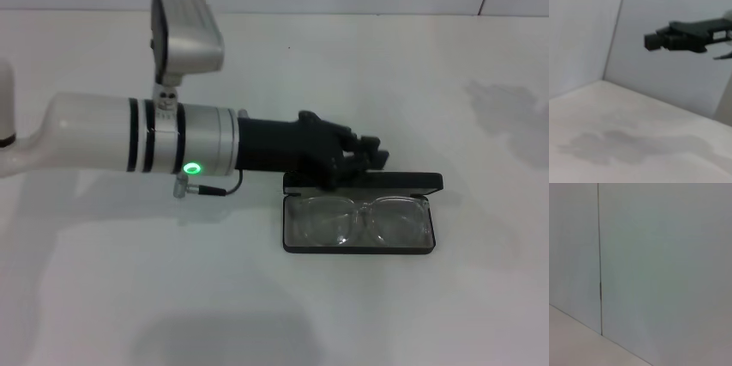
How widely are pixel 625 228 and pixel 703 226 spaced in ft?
0.614

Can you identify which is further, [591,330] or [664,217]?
[591,330]

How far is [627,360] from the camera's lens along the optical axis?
566mm

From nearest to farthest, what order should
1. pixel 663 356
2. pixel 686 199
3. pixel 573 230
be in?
pixel 686 199, pixel 663 356, pixel 573 230

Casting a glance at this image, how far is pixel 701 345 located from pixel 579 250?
40.9cm

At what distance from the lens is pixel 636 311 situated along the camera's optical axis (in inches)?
21.33

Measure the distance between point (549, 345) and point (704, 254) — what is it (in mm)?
466

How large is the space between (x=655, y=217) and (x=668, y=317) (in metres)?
0.204

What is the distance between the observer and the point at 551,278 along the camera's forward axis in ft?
2.598

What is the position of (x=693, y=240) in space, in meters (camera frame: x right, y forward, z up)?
(0.092, 0.405, 0.061)

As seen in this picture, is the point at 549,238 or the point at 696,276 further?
the point at 549,238

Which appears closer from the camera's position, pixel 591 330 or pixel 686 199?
pixel 686 199

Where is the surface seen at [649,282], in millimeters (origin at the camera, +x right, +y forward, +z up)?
(20, 493, -17)

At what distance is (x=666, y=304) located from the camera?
47.5 centimetres

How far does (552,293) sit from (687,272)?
21.98 inches

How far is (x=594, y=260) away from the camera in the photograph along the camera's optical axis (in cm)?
60.9

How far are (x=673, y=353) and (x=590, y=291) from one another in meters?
0.293

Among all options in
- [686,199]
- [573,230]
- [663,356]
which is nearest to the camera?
[686,199]

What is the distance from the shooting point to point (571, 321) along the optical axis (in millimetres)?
744

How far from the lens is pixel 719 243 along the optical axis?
1.231 feet

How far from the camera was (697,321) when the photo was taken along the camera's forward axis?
0.432 m

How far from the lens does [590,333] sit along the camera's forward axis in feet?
2.230

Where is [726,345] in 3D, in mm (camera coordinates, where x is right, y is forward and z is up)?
(149, 401, -124)
